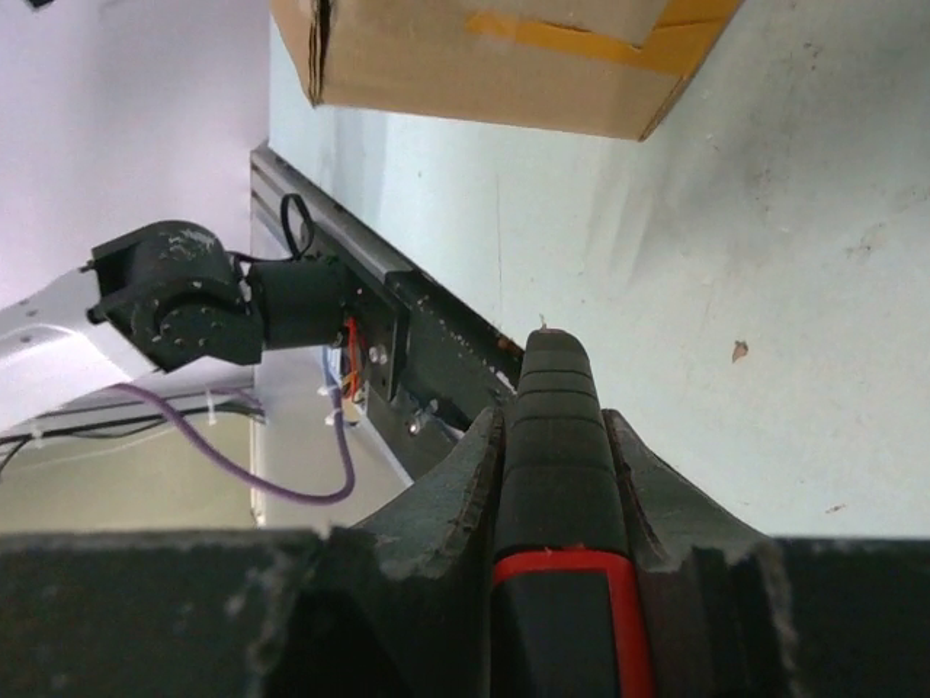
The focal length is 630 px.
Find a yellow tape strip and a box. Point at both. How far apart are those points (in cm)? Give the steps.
Yellow tape strip: at (672, 57), depth ≈ 19.0 cm
Box: at (579, 66), depth ≈ 18.0 cm
Offset in the image plane ≈ 3.0 cm
Depth offset = 19.0 - 18.0 = 1.0 cm
Distance = √(offset in the image plane² + depth offset²) = √(3.0² + 1.0²) = 3.2 cm
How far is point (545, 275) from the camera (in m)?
0.281
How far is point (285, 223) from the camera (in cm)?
50.4
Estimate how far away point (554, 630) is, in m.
0.072
